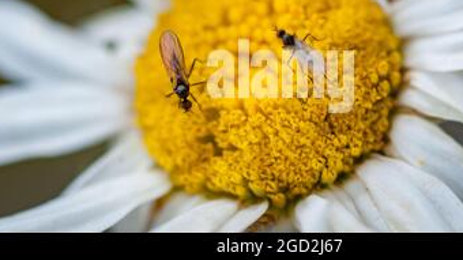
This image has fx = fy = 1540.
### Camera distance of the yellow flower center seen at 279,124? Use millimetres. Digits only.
83

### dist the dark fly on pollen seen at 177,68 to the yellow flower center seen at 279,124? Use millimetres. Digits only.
7

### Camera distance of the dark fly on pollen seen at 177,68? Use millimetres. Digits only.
85

